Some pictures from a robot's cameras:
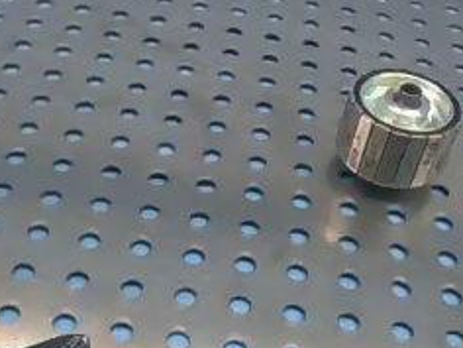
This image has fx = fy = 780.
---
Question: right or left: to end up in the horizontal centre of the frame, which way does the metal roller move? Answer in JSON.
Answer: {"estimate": "left"}

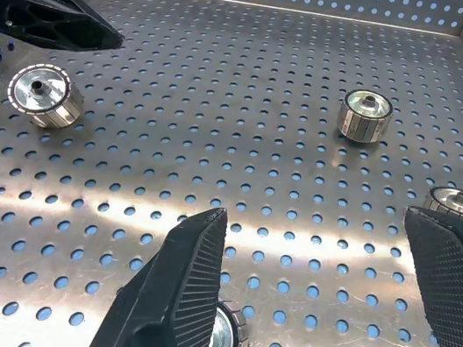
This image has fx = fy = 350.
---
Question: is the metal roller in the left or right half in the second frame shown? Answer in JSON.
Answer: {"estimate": "right"}

